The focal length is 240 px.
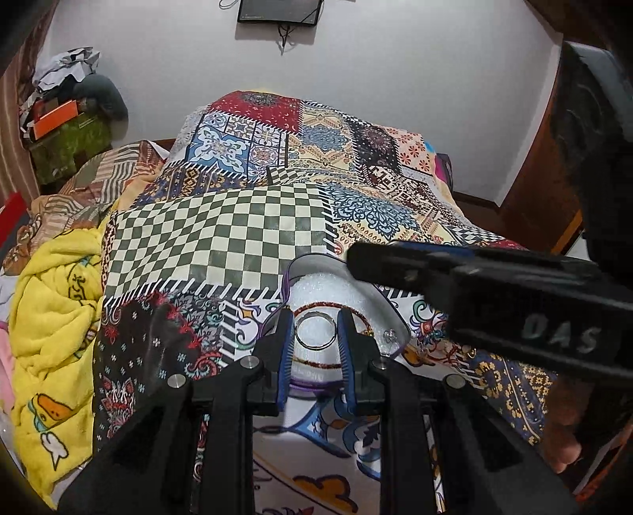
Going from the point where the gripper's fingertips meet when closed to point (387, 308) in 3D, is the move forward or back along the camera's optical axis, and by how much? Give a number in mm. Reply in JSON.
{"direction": "forward", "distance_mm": 38}

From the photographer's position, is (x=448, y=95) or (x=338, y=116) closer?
(x=338, y=116)

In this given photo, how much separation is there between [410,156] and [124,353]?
769mm

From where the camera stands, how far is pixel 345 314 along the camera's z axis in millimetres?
116

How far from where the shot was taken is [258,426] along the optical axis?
0.116 meters

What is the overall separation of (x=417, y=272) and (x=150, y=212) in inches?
11.35

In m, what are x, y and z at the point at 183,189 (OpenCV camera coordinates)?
(-0.228, -0.112, 0.359)

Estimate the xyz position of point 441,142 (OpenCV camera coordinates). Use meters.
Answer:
(0.871, -0.792, 1.408)

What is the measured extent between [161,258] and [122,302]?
0.196 ft

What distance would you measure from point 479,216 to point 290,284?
6.838 ft

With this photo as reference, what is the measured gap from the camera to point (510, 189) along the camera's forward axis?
1.606m

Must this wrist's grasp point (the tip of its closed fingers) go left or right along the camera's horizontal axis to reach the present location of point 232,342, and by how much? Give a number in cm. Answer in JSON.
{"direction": "left", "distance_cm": 6.0}

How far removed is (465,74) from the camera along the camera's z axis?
101.1cm

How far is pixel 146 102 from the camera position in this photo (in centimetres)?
95.6

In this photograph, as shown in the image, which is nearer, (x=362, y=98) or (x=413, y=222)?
(x=413, y=222)

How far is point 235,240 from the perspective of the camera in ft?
0.666

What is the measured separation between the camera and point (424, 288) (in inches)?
3.08

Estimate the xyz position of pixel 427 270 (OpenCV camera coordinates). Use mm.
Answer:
(38, 5, 77)

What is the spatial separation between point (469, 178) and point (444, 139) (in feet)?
1.574

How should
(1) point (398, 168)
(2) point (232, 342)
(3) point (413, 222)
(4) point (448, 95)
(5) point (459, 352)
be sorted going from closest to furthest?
(2) point (232, 342), (5) point (459, 352), (3) point (413, 222), (1) point (398, 168), (4) point (448, 95)

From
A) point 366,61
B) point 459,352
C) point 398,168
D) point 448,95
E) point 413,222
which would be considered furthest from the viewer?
point 448,95

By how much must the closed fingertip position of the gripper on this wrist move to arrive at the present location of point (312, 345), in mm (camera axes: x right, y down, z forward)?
(-3, 21, 13)

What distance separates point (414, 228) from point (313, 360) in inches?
7.62

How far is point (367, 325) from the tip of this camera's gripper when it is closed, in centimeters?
5.3

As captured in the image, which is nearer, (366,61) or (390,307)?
(390,307)

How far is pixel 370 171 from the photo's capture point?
556 mm

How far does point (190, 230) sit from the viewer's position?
213 millimetres
